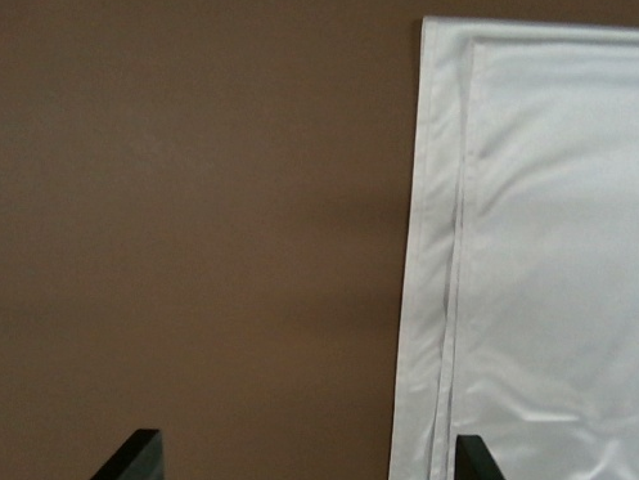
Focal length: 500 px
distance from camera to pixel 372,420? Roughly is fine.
0.47 m
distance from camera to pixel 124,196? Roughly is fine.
0.44 m
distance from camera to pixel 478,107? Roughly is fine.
0.44 m
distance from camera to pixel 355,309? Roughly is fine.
0.46 m
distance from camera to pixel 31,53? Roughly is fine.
0.42 m
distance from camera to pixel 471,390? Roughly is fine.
0.47 m
